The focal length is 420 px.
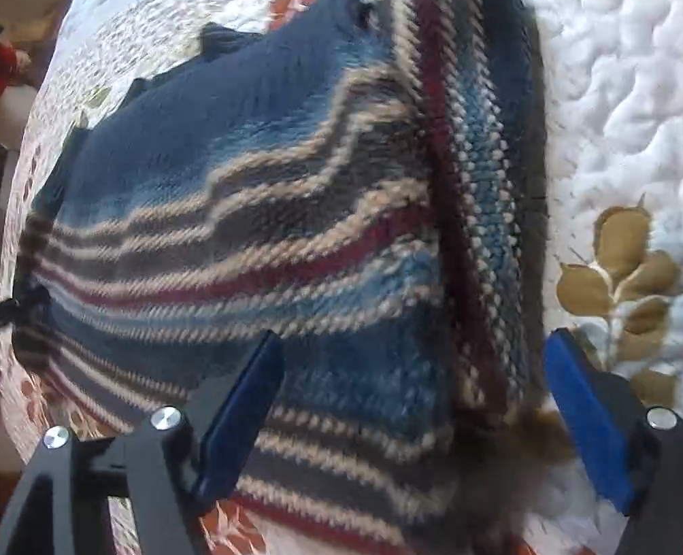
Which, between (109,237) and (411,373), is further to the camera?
(109,237)

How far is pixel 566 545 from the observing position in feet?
0.388

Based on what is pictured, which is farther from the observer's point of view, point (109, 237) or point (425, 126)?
point (109, 237)

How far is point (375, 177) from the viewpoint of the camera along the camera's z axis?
12.8cm

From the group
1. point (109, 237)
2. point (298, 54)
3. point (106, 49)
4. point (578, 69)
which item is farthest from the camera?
point (106, 49)

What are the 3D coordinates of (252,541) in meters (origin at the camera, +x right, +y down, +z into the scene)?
(-0.062, 0.165, 0.220)

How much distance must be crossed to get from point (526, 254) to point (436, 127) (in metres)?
0.056

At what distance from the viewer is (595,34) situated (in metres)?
0.126

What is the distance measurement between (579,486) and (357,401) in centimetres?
8.7

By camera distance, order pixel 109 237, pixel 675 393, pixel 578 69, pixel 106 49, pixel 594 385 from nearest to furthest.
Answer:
pixel 594 385 → pixel 675 393 → pixel 578 69 → pixel 109 237 → pixel 106 49

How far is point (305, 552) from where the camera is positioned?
0.642 feet

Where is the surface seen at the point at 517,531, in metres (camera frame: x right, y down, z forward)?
(0.062, 0.102, 0.130)

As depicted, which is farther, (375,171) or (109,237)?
(109,237)

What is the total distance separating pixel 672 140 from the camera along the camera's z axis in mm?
109

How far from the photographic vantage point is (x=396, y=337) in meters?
0.121

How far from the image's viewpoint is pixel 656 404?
0.350 feet

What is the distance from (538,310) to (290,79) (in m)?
0.140

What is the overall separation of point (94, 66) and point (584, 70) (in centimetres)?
64.1

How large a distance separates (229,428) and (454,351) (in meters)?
0.069

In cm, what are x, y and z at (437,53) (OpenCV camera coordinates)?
(3.4, -8.3, 13.6)

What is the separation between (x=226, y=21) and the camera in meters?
0.288

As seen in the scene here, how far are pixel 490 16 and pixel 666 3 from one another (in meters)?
0.081

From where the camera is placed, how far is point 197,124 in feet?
0.684
